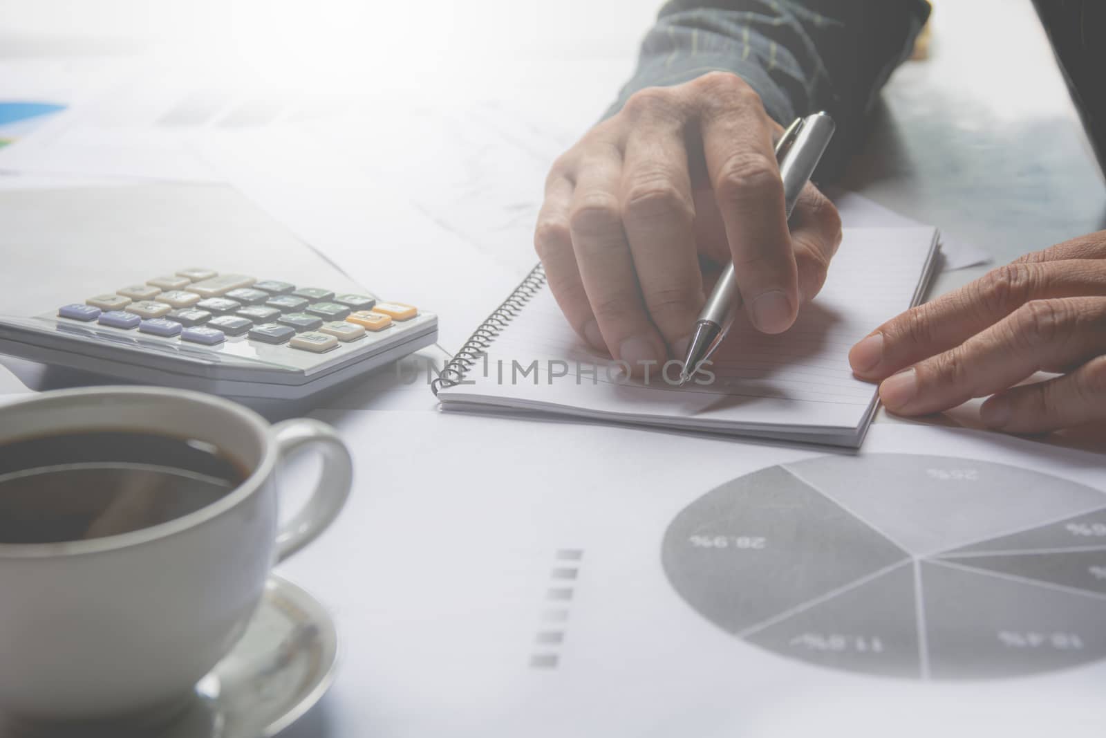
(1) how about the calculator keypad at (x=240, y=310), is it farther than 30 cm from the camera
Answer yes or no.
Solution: Yes.
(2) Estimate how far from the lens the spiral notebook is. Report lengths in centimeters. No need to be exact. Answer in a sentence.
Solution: From the viewpoint of this photo, the spiral notebook is 48 cm away.
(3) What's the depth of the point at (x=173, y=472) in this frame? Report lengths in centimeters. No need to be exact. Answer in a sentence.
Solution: The scene depth at the point at (x=173, y=472) is 33 cm.
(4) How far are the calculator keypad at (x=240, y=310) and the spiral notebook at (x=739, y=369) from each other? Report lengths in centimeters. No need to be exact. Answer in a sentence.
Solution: In the real scene, the calculator keypad at (x=240, y=310) and the spiral notebook at (x=739, y=369) are separated by 18 cm, point to point.
